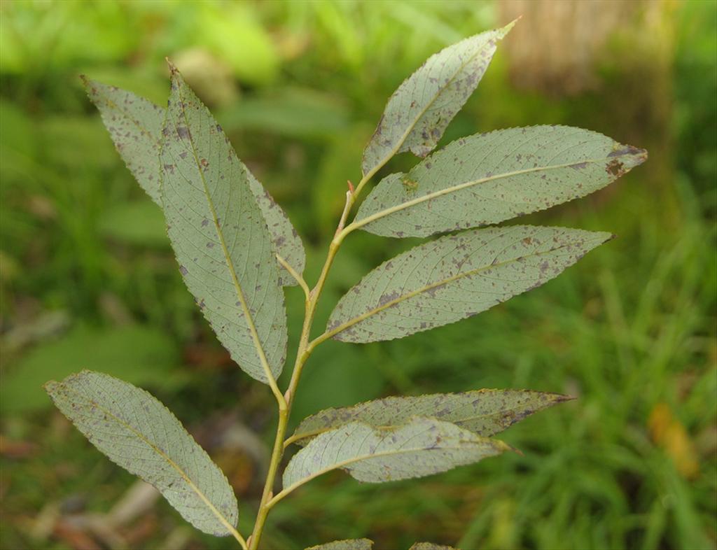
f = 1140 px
In this image, the depth of the lance-shaped leaf near column 220, row 235 is roughly 11.3in.
The real-world width of the lance-shaped leaf near column 220, row 235 is close to 0.9in.
In real life, the lance-shaped leaf near column 220, row 235 is about 3.3in long.
